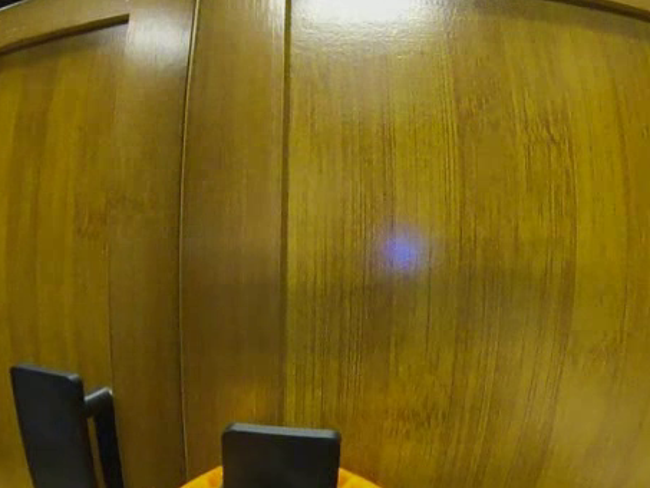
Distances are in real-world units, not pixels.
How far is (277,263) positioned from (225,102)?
0.068 m

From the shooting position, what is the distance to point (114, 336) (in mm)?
171

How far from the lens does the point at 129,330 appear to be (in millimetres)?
169

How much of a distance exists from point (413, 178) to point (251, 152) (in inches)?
2.20

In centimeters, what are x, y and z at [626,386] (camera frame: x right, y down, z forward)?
(11.6, 5.8, 13.8)

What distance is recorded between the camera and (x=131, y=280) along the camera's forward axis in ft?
0.555

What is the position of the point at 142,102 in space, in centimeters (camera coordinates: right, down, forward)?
(-7.3, -6.7, 16.9)

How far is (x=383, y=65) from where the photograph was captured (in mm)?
149

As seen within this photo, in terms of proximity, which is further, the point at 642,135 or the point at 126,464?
the point at 126,464

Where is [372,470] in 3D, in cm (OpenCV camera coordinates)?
(2.0, 9.5, 15.1)

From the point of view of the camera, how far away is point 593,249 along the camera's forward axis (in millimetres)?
141

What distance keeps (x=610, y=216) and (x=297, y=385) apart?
0.131m

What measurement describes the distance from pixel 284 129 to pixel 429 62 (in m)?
0.058

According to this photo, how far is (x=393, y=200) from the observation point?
150 millimetres

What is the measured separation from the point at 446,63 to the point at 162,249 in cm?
13.0

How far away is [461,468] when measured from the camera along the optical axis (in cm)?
14.6

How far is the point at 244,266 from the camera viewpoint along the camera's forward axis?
15.5 cm

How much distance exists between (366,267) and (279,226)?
33 mm

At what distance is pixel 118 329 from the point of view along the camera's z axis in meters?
0.170
